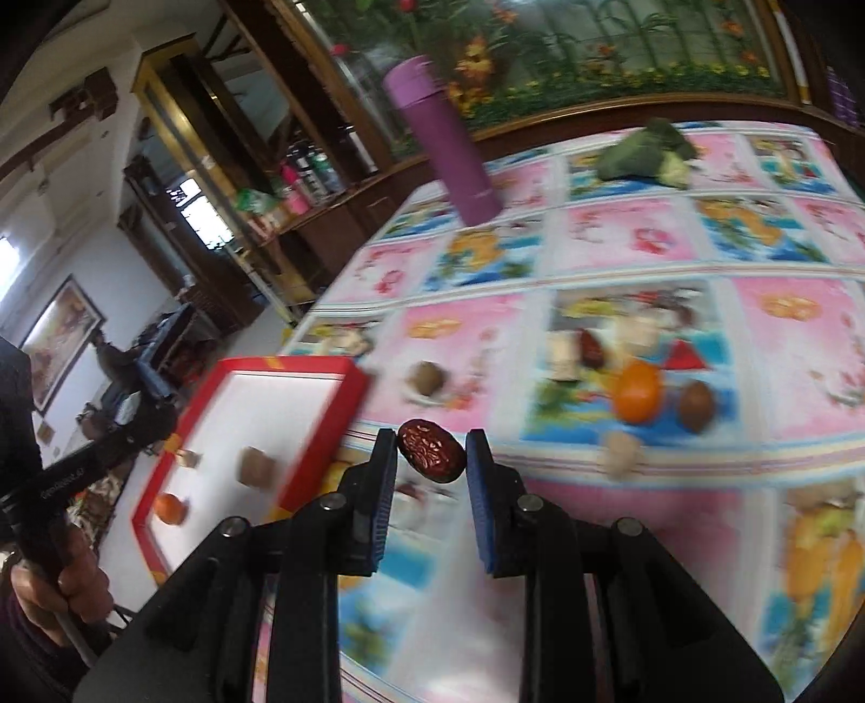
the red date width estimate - 1.9 cm.
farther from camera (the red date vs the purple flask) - The purple flask.
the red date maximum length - 2.9 cm.
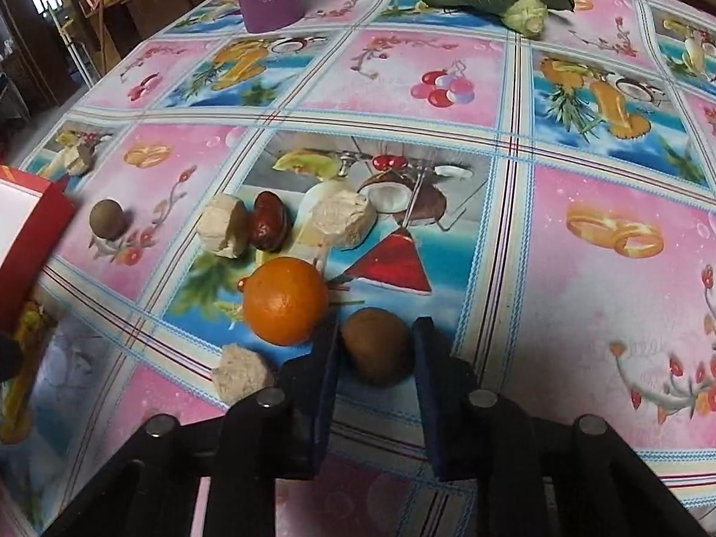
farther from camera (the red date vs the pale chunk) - The red date.
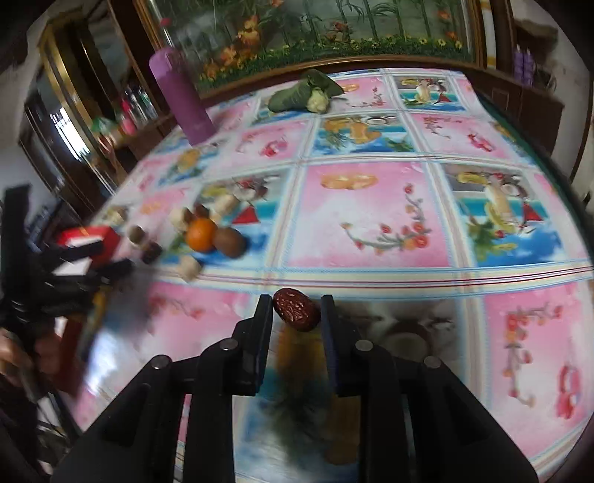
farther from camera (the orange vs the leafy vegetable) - The leafy vegetable.
